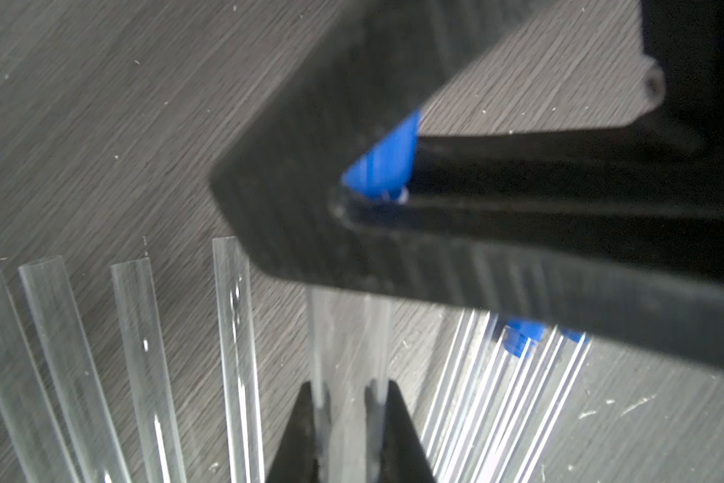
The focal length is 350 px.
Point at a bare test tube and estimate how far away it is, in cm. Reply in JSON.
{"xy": [131, 275], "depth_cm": 16.6}
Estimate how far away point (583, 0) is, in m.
0.187
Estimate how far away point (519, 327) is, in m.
0.167
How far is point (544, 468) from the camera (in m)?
0.174
